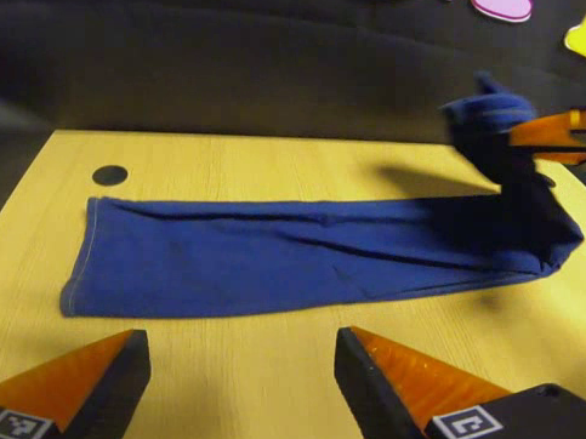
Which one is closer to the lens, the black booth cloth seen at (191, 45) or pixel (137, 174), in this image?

the black booth cloth seen at (191, 45)

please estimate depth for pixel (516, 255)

51.9cm

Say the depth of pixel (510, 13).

48.2cm

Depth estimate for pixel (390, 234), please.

53.3cm

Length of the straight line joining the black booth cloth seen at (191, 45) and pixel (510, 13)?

52.2cm

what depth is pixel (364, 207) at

56.8cm

